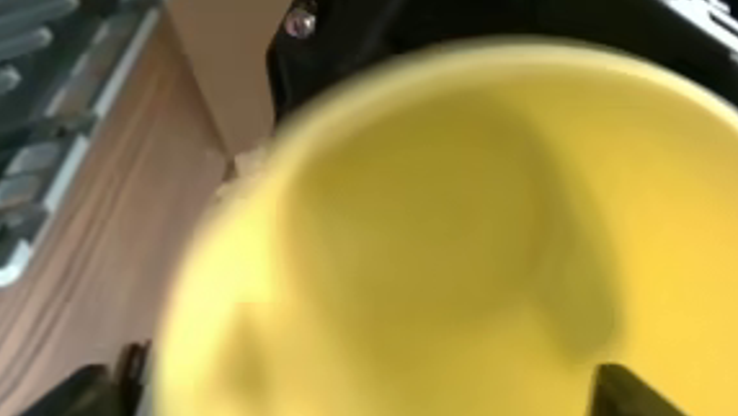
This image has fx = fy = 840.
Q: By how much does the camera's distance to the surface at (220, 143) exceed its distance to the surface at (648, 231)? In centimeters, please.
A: 89.0
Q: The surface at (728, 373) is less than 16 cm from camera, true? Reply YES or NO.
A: YES
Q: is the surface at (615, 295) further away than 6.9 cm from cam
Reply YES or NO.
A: YES
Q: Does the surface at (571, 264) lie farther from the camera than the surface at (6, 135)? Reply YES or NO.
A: NO
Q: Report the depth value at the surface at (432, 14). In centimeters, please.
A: 20.4
